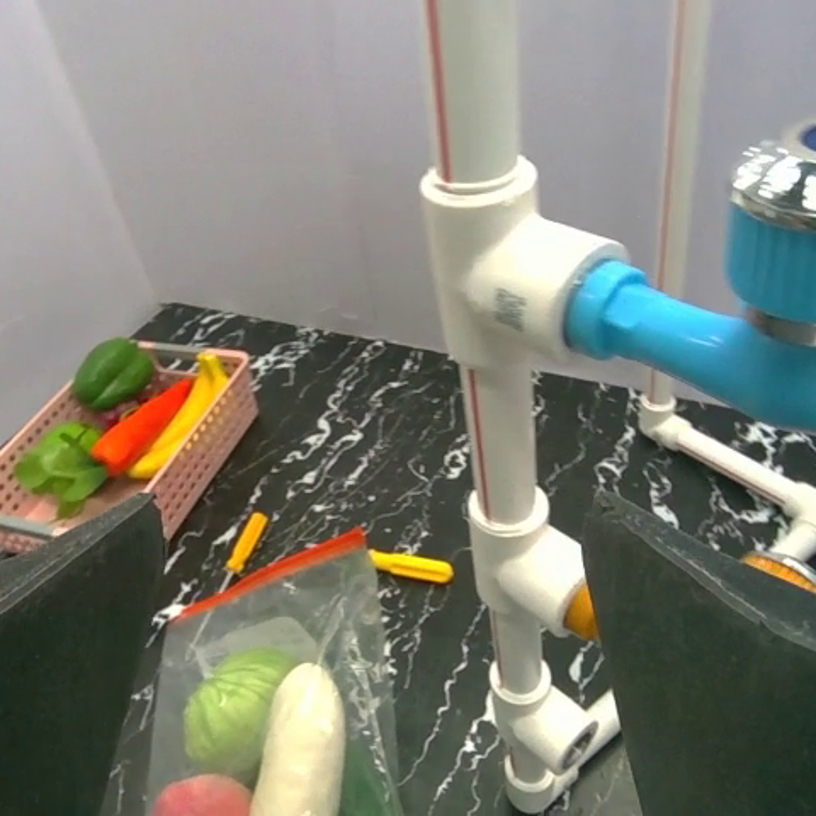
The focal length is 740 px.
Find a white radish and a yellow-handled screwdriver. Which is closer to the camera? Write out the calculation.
White radish: pixel (301, 772), depth: about 46.0 cm
Yellow-handled screwdriver: pixel (417, 568), depth: about 68.2 cm
Depths: 46.0 < 68.2
Closer: white radish
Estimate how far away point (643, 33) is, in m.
0.629
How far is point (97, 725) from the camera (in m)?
0.113
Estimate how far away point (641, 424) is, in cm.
77.4
